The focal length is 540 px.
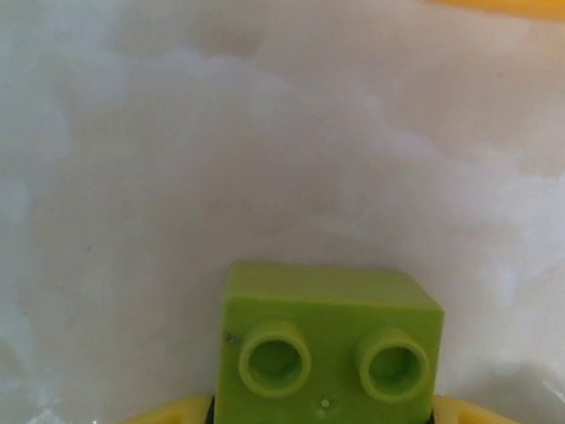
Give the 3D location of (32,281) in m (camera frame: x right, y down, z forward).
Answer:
(-0.041, 0.011, 0.091)

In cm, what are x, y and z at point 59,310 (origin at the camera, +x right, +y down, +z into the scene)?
(-3.7, 1.6, 9.2)

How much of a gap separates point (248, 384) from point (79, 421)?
0.038m

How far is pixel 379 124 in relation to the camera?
91 millimetres

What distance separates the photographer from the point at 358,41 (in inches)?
3.51

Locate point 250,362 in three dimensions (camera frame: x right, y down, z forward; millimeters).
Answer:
(-5, 22, 78)

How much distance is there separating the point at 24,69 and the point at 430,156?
0.067 meters

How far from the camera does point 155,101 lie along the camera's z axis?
0.088 metres

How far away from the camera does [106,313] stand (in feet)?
0.303

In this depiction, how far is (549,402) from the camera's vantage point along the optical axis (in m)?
0.102

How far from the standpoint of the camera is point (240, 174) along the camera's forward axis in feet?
0.298

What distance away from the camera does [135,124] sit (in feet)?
0.290

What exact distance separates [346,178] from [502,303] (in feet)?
0.125

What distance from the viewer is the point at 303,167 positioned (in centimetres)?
9.2

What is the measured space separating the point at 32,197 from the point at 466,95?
0.242 ft

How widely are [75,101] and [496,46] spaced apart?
7.0cm

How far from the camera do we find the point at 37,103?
0.087m

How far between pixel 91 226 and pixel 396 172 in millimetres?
52
